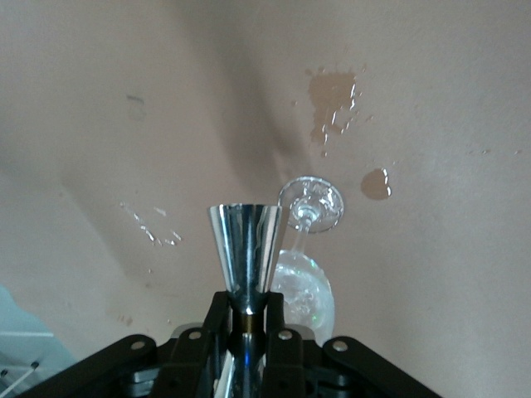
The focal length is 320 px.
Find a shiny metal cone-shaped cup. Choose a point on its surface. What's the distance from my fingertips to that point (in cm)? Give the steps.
Where the fingertips would meet: at (247, 324), depth ≈ 16.4 cm
Shiny metal cone-shaped cup: at (250, 231), depth ≈ 13.5 cm
Forward = object depth − fingertip depth = 13.5 − 16.4 = -2.9 cm
Right of the fingertips ≈ 0.3 cm
Down from the fingertips ≈ -5.0 cm
Distance = √(forward² + right² + down²) = √((-2.9)² + 0.3² + (-5.0)²) = 5.8 cm
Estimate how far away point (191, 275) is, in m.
0.457
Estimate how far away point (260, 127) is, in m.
0.311
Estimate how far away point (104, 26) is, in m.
0.299
